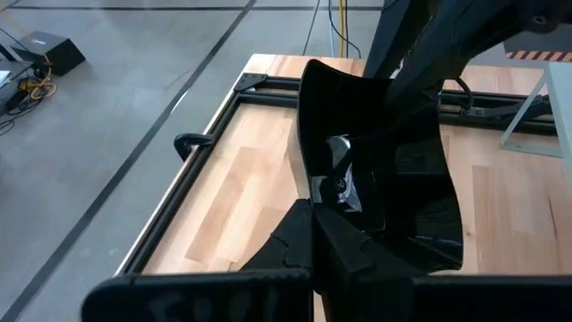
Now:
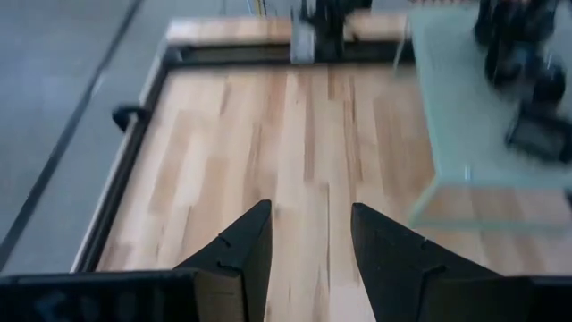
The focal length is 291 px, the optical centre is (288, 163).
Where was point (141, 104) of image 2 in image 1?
[205, 134]
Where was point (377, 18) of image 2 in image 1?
[483, 73]
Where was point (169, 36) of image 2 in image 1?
[246, 70]
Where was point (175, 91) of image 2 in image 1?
[241, 126]
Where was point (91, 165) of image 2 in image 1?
[155, 176]
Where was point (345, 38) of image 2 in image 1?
[441, 93]
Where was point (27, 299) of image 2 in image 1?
on the gripper
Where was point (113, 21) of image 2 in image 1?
[204, 48]
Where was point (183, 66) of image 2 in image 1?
[255, 101]
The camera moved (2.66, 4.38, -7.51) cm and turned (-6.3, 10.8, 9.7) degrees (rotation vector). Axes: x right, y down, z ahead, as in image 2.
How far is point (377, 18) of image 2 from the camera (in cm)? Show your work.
Match in image 1: (483, 73)
Lens distortion: small
Corrected for the turn = (483, 73) rotated by (6.3, -10.8, -9.7) degrees = (400, 21)
Disparity in x = 400 − 377 = 23 px
Pixels from centre = 400 − 288 = 112 px
Depth = (focal length × move right − pixels from centre × move ahead) / disparity = (291 × 2.66 − 112 × (-7.51)) / 23 = (774.06 − (-841.12)) / 23 = 1615.18 / 23 = 70.2 cm
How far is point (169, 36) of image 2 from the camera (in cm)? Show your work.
Match in image 1: (246, 70)
Lens distortion: small
Corrected for the turn = (246, 70) rotated by (6.3, -10.8, -9.7) degrees = (165, 42)
Disparity in y = 42 − 36 = 6 px, too small to triangulate
Depth by eye ≈ 71.8 cm
